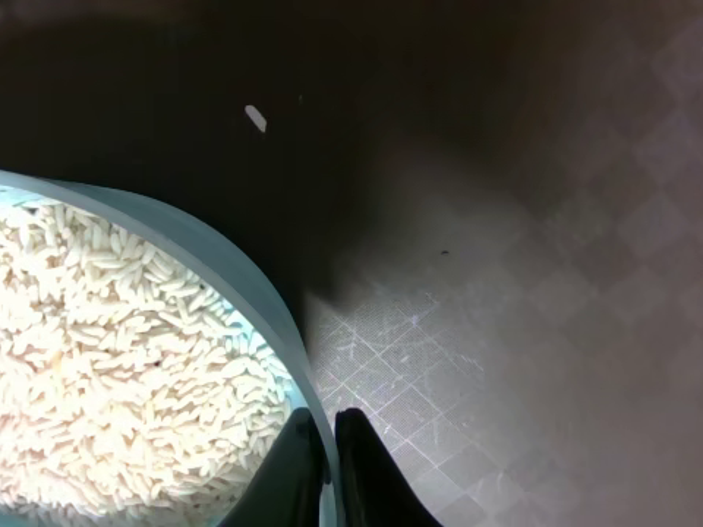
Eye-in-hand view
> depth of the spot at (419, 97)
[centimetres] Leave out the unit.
10.1
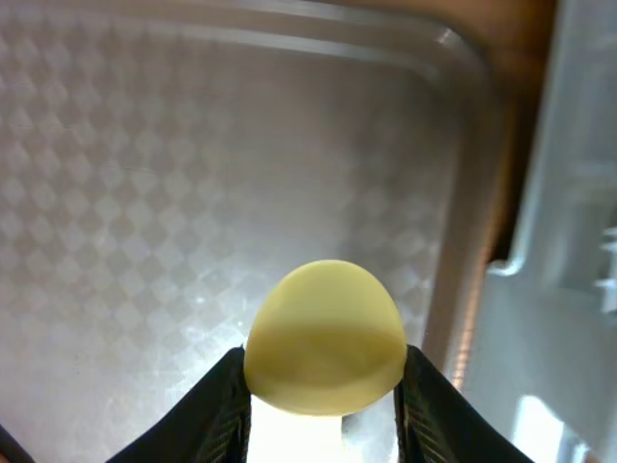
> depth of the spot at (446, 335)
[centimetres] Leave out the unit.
19.2
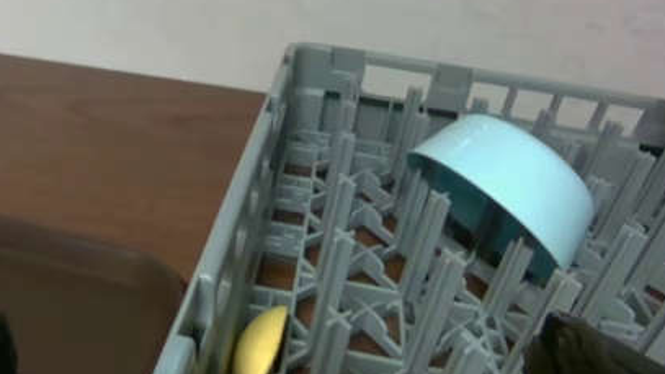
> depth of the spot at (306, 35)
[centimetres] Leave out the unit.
57.2
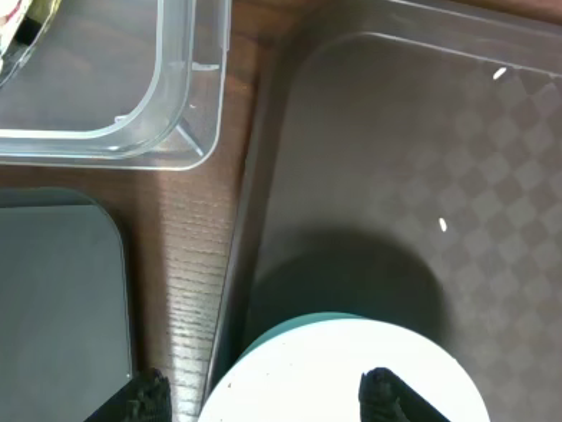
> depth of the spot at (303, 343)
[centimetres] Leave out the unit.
20.6
